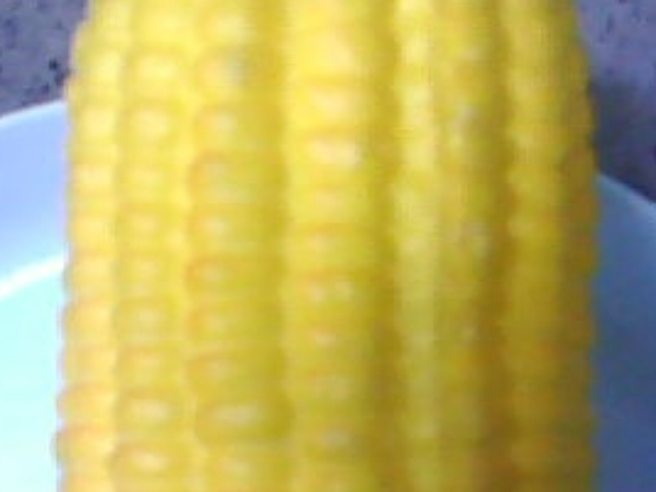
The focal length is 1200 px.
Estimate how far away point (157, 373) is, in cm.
10.0
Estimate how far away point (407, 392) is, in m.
0.10
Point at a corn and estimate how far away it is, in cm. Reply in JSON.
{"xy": [324, 436], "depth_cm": 9.6}
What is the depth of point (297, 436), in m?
0.10
